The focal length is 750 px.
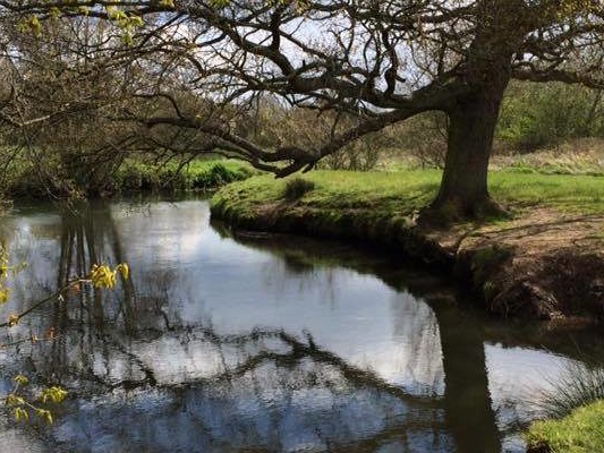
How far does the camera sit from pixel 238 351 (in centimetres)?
1236

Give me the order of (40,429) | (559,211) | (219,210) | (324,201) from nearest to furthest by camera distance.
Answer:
(40,429) → (559,211) → (324,201) → (219,210)

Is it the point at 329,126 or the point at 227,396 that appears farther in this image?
the point at 329,126

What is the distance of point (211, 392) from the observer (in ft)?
34.1

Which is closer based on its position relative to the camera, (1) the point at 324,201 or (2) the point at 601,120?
(1) the point at 324,201

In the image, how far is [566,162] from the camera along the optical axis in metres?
32.3

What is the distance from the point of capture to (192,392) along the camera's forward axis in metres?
10.4

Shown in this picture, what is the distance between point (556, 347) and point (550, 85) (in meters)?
31.1

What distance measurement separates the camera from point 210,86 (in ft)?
45.2

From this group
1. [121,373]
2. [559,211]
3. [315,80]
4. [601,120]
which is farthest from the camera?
[601,120]

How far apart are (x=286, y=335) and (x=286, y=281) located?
4753 millimetres

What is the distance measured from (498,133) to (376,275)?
23873 mm

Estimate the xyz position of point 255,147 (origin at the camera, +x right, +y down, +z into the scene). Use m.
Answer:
(-1.01, -1.71, 16.42)

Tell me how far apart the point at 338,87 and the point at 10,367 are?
7.92m

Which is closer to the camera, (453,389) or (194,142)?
(453,389)

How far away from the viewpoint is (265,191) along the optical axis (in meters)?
30.4

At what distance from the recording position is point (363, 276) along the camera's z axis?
18075mm

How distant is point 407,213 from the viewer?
21.2 m

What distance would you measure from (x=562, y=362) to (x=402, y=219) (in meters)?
10.3

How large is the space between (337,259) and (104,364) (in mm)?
9770

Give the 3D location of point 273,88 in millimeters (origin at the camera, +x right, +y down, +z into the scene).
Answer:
(-532, -2589, 14181)

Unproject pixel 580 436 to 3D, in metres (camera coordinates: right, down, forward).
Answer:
(2.41, 1.82, 6.48)

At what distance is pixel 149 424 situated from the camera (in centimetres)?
920
